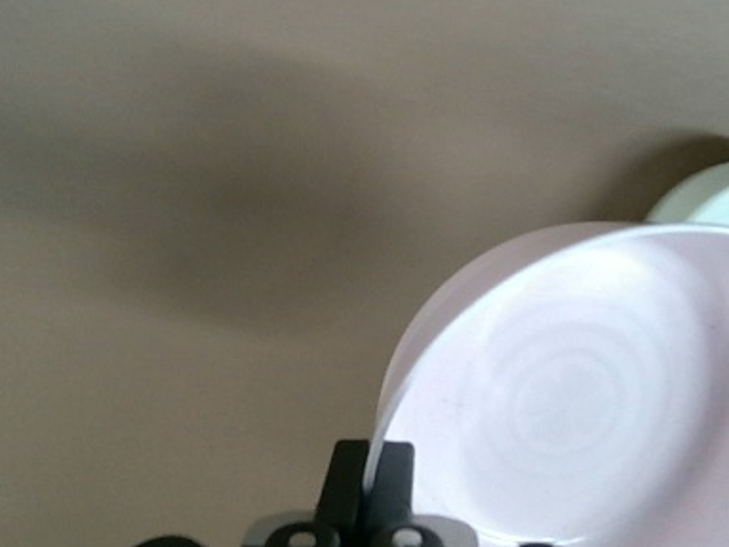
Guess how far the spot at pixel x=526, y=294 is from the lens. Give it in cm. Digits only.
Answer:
18.2
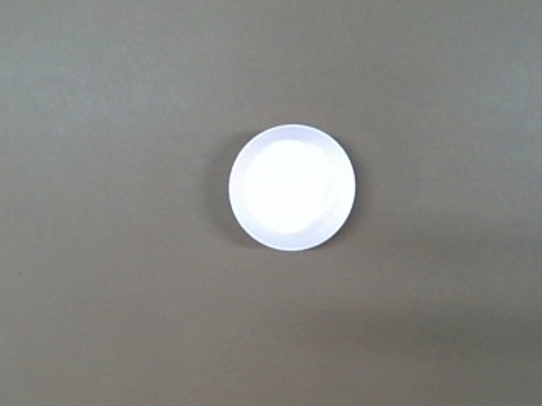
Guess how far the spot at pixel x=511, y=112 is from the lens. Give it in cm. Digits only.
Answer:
61.6
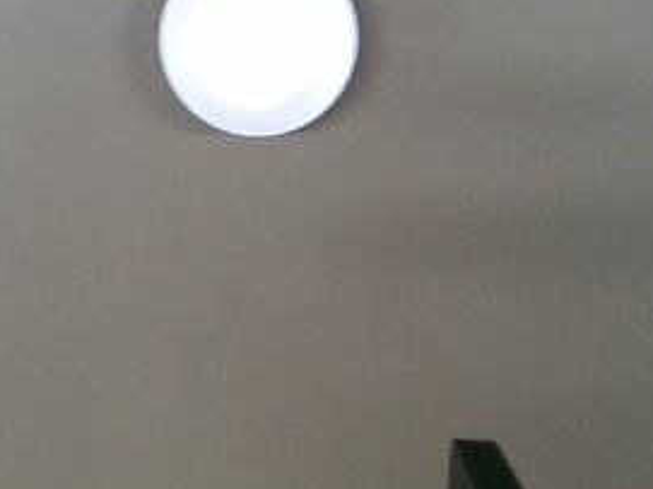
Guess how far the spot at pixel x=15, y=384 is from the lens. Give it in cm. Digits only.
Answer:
65.2
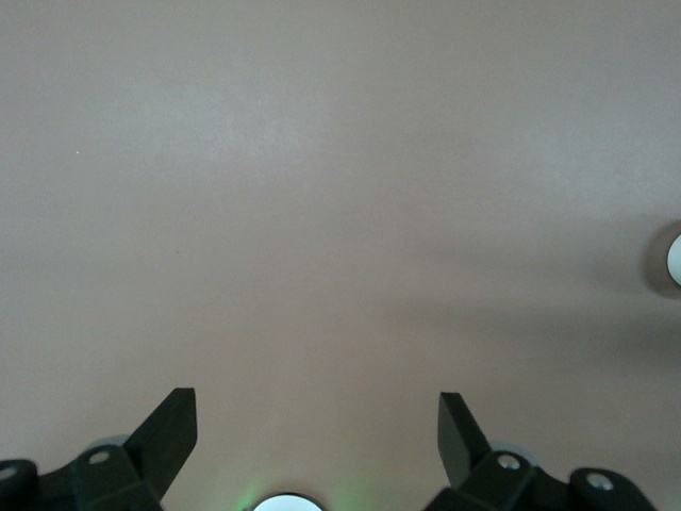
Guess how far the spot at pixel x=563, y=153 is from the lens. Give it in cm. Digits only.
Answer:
58.6
